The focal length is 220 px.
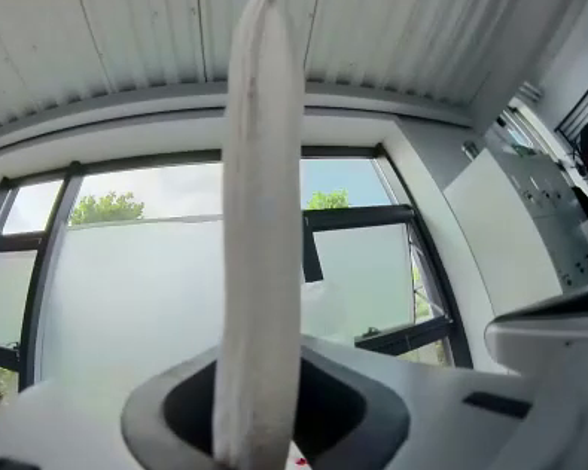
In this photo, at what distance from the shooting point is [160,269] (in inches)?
42.34

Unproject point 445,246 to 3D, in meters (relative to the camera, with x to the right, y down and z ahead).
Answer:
(0.954, 0.079, 1.325)

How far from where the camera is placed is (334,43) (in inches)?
46.94

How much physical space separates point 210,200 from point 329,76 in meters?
1.226

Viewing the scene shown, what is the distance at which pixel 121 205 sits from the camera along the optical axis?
116.6 centimetres

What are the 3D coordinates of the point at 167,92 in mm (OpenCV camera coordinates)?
(-775, -913, 1111)

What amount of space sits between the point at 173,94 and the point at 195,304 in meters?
1.280

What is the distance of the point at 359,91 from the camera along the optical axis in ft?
4.893

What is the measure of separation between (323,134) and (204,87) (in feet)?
2.928

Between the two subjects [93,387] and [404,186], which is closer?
[93,387]

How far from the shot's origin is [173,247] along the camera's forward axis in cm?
114.2

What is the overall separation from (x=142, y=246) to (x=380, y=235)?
148.0cm

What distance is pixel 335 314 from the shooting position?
548 millimetres

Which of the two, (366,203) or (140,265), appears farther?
(366,203)

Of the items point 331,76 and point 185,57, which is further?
point 331,76

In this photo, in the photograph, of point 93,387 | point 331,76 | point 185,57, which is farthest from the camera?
point 331,76

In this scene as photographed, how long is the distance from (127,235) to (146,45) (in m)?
1.181

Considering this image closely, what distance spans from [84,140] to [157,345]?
55.33 inches

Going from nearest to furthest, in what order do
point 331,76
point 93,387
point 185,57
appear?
1. point 93,387
2. point 185,57
3. point 331,76

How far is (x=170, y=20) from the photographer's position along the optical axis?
31.30 inches

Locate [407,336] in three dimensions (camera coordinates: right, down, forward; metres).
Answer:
(0.622, 0.548, 1.143)

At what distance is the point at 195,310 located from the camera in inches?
41.03

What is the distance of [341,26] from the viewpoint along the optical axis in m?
1.088
